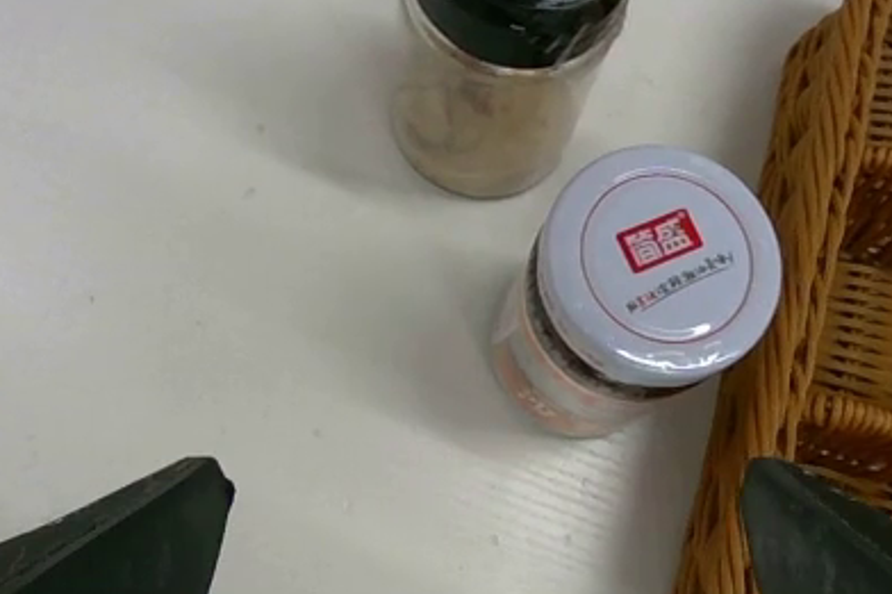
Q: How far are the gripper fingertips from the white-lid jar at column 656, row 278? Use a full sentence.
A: From the end effector fingertips to the white-lid jar at column 656, row 278 it is 91 mm.
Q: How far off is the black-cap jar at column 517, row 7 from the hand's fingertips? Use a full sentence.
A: Right now, the black-cap jar at column 517, row 7 is 128 mm from the gripper tips.
